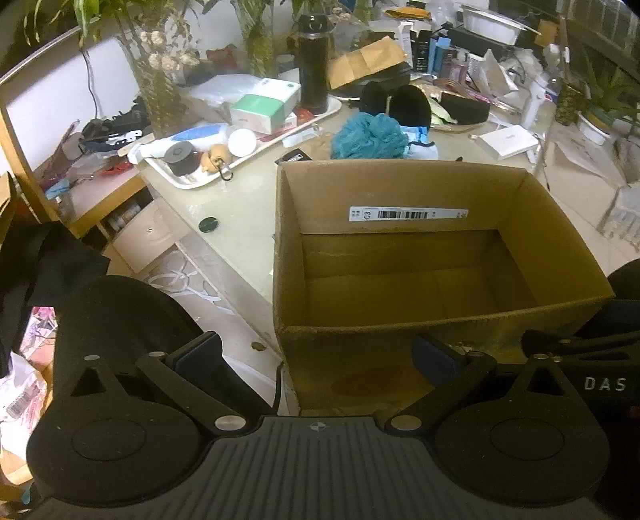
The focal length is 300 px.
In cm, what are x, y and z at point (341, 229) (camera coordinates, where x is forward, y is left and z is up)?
(29.7, -2.4, 3.8)

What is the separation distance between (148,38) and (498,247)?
56.3cm

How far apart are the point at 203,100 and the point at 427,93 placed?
0.57 m

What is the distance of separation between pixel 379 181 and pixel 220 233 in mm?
269

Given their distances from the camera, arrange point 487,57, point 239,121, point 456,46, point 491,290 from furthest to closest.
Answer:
point 456,46 → point 487,57 → point 239,121 → point 491,290

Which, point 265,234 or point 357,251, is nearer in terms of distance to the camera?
point 357,251

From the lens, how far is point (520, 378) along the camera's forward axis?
0.07 meters

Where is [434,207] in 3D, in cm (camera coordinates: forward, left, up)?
(27.9, -11.8, 6.0)

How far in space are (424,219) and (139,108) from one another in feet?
2.65

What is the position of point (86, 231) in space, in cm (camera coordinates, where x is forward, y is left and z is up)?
(63.6, 64.0, 9.7)

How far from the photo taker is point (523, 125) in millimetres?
561

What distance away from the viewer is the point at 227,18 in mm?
843

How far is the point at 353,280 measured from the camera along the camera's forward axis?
1.177ft

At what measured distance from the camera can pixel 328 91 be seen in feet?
1.98

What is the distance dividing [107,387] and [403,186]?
0.27m

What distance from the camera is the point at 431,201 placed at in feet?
0.90

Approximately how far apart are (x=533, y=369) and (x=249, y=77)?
2.392ft

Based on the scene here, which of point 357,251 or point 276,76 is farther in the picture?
point 276,76

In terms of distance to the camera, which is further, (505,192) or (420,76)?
(420,76)

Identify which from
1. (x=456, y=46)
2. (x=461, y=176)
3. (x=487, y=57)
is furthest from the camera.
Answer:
(x=456, y=46)

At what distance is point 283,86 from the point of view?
0.53 meters

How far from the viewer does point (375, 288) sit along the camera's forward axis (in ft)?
1.16

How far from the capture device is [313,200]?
272 millimetres
